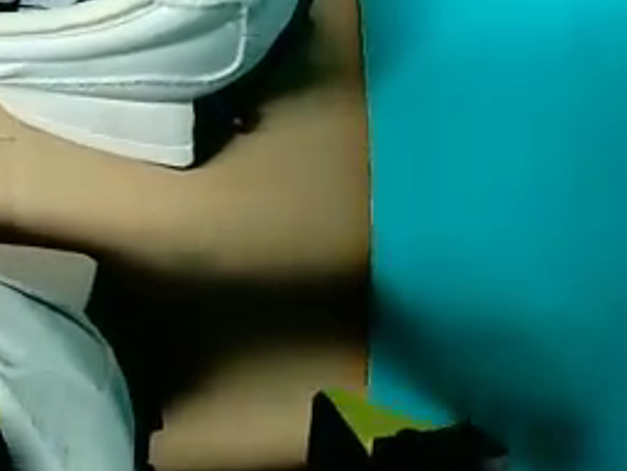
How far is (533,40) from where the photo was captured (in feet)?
0.365

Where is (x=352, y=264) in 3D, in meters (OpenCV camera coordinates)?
(0.016, 0.012, 0.203)

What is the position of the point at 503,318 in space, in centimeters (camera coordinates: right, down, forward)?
(5.1, 2.2, 12.9)

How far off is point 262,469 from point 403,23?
0.178m

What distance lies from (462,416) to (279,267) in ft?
0.290

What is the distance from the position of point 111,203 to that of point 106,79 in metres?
0.072

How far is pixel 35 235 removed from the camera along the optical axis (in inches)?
6.57

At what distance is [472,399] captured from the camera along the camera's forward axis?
14.0 cm

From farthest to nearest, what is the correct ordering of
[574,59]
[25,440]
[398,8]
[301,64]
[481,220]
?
[301,64], [398,8], [481,220], [574,59], [25,440]

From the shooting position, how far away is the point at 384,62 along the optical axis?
18.6 centimetres

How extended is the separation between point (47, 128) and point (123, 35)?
84mm

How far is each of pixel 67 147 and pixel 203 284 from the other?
0.237 ft

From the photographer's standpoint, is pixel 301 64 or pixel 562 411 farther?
pixel 301 64

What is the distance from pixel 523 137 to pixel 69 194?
15.0 centimetres

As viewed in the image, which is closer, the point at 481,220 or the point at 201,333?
the point at 481,220

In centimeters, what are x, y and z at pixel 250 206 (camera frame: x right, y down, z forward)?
(-2.4, -1.1, 19.0)

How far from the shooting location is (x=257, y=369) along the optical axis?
0.193m

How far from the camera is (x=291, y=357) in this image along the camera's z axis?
0.646ft

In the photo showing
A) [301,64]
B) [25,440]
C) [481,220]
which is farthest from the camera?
[301,64]

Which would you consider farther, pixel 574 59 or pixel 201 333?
pixel 201 333

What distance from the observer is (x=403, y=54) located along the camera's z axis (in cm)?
17.2

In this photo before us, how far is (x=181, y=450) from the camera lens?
18.5 cm

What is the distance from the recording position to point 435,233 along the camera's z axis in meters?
0.161
